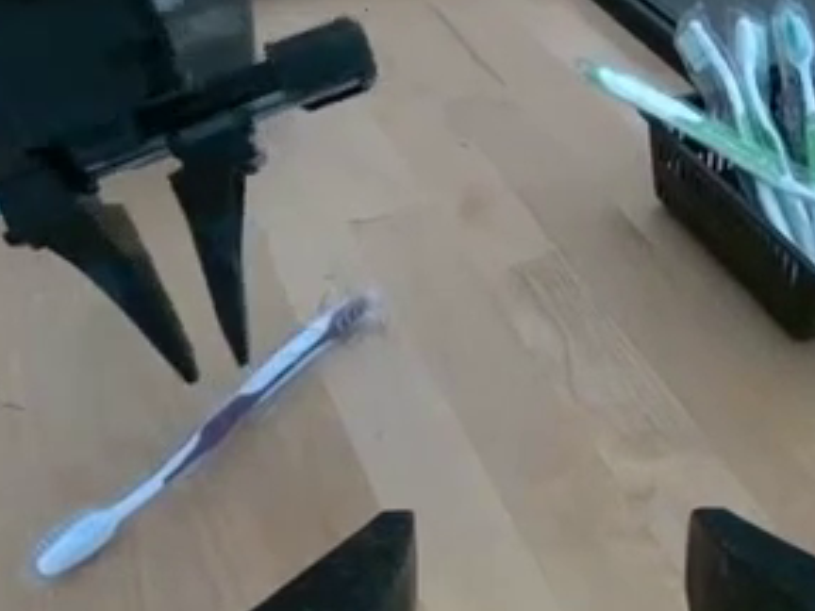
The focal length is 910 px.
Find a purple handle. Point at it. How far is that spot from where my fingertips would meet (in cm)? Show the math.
Where the fingertips would meet: pixel (548, 543), depth ≈ 10.9 cm
Purple handle: pixel (207, 445), depth ≈ 37.9 cm
Ahead = object depth − fingertip depth = 37.9 − 10.9 = 27.0 cm
Right of the fingertips ≈ -11.5 cm
Down from the fingertips ≈ 0.5 cm
Straight-line distance = √(ahead² + right² + down²) = √(27.0² + (-11.5)² + 0.5²) = 29.4 cm
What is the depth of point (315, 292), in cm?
45.0
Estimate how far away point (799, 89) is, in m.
0.48
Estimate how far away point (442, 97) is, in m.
0.58
